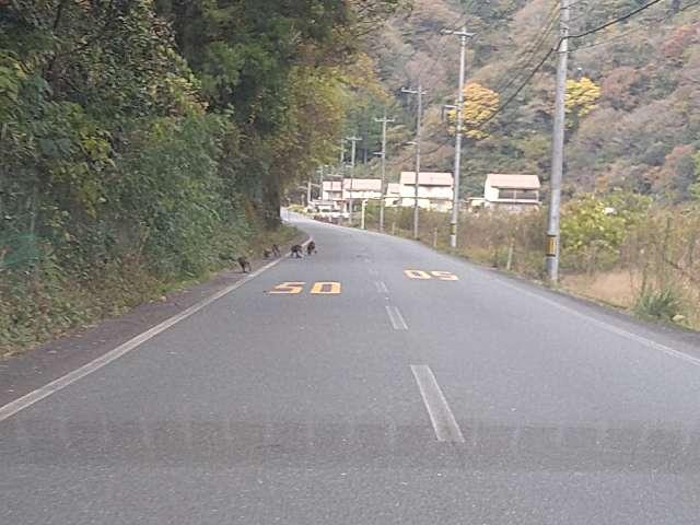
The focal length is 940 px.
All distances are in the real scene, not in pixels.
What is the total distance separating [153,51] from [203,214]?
7.86 m

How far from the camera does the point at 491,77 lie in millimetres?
53688

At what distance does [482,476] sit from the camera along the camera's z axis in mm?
6410

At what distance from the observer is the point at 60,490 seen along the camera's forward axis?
234 inches

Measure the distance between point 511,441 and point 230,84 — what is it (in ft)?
56.9

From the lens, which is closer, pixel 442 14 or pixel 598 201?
pixel 598 201

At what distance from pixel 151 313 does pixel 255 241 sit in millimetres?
22683

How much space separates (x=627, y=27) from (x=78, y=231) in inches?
1189

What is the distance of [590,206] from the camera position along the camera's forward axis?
127ft

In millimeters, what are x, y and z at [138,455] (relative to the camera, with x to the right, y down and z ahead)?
(-1537, 1402, 6805)

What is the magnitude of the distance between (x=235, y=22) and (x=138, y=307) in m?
8.49

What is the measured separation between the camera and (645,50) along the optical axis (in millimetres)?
42000

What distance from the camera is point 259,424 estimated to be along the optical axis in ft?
25.5

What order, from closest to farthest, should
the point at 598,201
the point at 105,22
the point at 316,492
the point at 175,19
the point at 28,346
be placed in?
the point at 316,492, the point at 28,346, the point at 105,22, the point at 175,19, the point at 598,201

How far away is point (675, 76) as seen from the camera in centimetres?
4131

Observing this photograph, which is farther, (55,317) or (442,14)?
(442,14)

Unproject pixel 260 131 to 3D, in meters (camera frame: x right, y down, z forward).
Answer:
(-3.02, -4.43, 31.73)

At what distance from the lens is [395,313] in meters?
16.4

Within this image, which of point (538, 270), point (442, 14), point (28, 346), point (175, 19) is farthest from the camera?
point (442, 14)

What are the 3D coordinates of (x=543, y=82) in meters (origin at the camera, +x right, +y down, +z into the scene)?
(11.01, -10.26, 53.44)

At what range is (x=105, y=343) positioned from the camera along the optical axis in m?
12.4

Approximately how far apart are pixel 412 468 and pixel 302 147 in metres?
37.7

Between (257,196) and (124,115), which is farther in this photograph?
(257,196)
